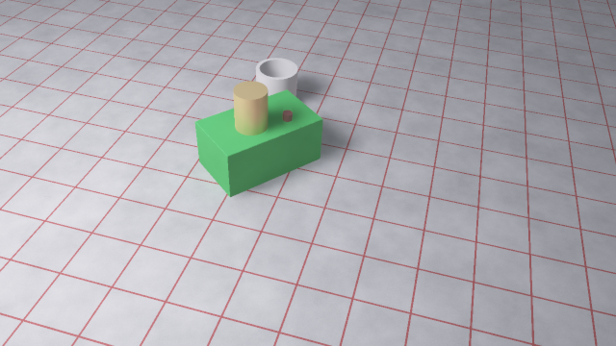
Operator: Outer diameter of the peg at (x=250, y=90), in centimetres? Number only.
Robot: 3
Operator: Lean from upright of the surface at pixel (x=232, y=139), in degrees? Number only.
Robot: 90
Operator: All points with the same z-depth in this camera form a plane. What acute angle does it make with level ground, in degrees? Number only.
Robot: 49
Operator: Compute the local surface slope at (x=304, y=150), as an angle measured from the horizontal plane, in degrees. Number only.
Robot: 90
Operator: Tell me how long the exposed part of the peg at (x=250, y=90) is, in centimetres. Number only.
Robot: 4
